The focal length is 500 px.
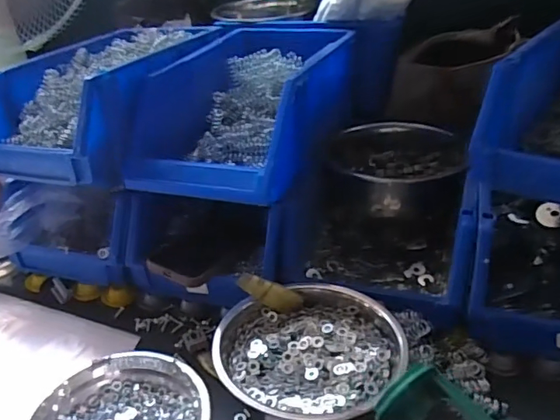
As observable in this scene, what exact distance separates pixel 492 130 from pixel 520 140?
4.49 inches

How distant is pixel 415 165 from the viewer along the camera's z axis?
27.34 inches

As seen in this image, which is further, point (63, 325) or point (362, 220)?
point (362, 220)

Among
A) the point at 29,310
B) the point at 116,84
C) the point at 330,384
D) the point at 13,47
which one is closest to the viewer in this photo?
the point at 330,384

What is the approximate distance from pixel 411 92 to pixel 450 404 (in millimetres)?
565

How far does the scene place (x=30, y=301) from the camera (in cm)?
68.9

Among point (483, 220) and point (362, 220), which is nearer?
point (483, 220)

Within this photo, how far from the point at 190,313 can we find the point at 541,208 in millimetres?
521

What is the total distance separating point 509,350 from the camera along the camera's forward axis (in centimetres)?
53.9

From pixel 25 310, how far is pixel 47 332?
0.229ft

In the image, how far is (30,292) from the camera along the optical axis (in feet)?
2.291

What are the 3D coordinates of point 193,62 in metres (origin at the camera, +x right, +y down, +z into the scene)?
(-0.120, -0.203, 0.689)

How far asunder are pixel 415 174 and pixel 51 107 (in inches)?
19.25

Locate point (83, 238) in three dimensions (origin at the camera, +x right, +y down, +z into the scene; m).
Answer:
(-0.273, 0.040, 0.682)

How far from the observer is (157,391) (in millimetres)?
505

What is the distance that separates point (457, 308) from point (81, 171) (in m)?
0.445

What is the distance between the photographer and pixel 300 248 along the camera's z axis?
24.68 inches

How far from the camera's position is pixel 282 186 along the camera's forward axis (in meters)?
0.578

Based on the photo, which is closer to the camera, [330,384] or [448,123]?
[330,384]

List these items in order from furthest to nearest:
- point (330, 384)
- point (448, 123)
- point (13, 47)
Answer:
1. point (13, 47)
2. point (448, 123)
3. point (330, 384)

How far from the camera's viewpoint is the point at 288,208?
591 mm

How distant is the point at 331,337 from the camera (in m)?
0.512

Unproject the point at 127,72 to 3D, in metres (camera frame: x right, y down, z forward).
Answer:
(-0.187, -0.168, 0.609)
